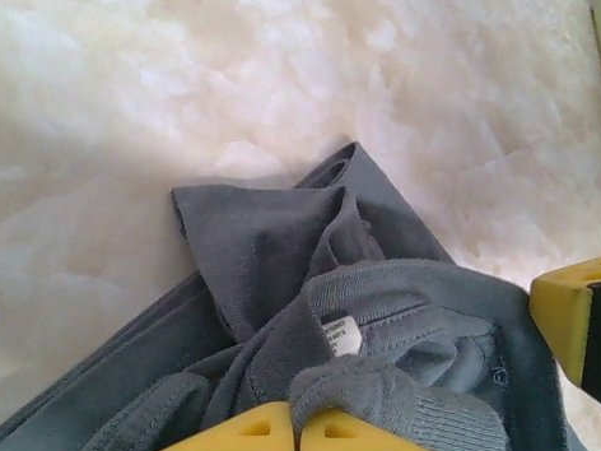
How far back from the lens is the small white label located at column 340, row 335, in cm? about 14.7 centimetres
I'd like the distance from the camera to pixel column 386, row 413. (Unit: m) about 0.087 metres
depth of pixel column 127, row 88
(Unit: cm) about 18.4 centimetres
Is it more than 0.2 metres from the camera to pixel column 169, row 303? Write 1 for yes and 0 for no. 0
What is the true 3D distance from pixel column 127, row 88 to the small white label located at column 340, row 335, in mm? about 118 millimetres
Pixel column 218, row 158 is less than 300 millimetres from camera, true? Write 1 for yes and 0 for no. 1
